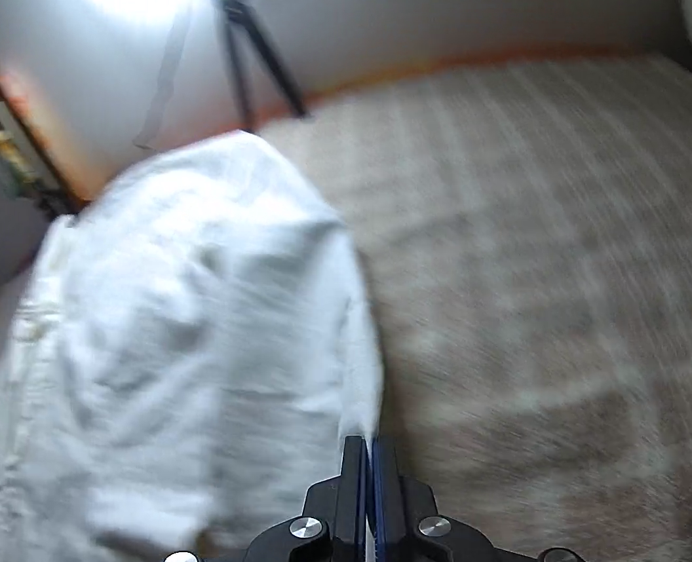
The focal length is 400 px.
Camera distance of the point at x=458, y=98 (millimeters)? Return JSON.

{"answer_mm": 350}

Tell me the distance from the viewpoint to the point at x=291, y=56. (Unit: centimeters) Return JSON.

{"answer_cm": 45.6}

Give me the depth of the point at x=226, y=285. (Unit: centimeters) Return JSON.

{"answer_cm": 22.1}

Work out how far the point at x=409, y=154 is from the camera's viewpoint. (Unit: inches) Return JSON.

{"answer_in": 12.0}

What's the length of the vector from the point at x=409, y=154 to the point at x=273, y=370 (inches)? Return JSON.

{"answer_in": 8.1}

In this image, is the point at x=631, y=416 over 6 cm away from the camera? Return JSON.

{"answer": true}

